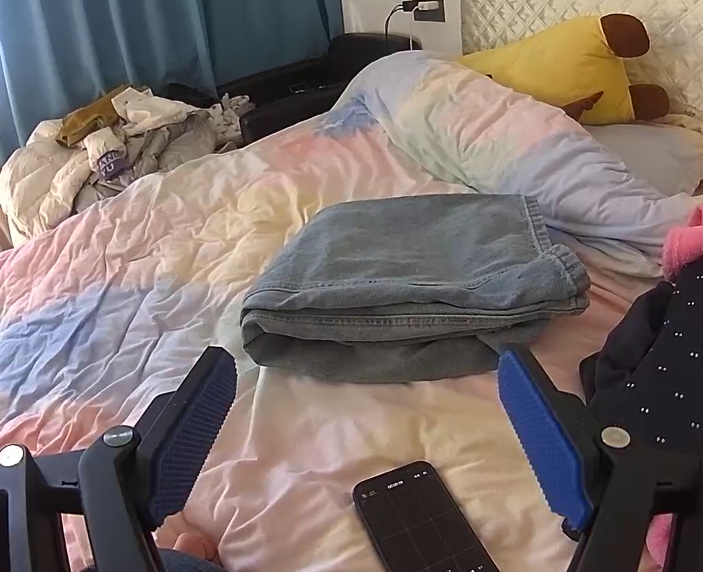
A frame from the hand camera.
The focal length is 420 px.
Along the optical axis, the yellow plush toy near (572, 69) is offset behind the phone near (430, 544) by 10.6 inches.
Along the optical axis, pixel (527, 4) lies beyond pixel (51, 376) by 10.9 inches.
From the viewpoint of this photo, pixel (575, 459) is 2.7 inches away.
Pixel (478, 160) lies at roughly 24.0 inches from the camera.
From the yellow plush toy near (572, 69) to the phone near (430, 544) it is 27.3 inches.
In camera coordinates, pixel (550, 334) has a depth of 16.5 inches.
Between pixel (524, 281) and pixel (100, 274), the lens is nearest to pixel (524, 281).
The Euclidean distance from pixel (478, 160) to pixel (575, 459) measures 24.0 inches.
